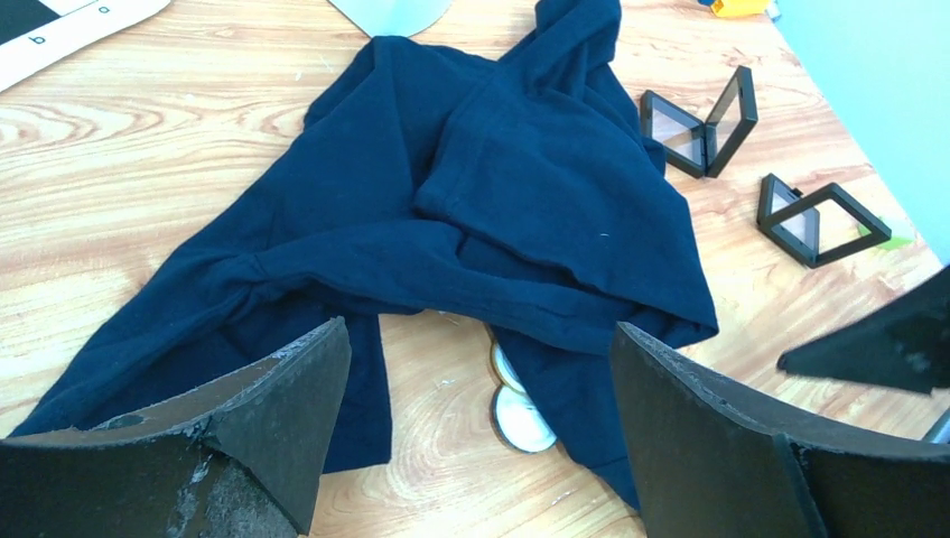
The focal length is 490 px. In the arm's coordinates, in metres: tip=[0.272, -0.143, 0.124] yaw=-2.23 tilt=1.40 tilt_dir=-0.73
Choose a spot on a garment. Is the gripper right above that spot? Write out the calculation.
Garment: pixel (466, 195)
Where the gripper would land: (391, 408)
Error right in the image ~ 0.020 m
Error up in the image ~ 0.104 m
Image right, in the arm's axes = (cos(yaw), sin(yaw)) = (cos(-2.23), sin(-2.23)) = (-0.612, -0.790)
Image up, in the arm's axes = (-sin(yaw), cos(yaw)) = (0.790, -0.612)
Move = error right * image right + error up * image up = 0.020 * (-0.612, -0.790) + 0.104 * (0.790, -0.612) = (0.070, -0.079) m
New position = tip + move = (0.272, -0.143) + (0.070, -0.079) = (0.342, -0.222) m
Length of the move = sqrt(0.070**2 + (-0.079)**2) = 0.106 m
Lined up (within 0.02 m)? 0.106 >= 0.02, so no
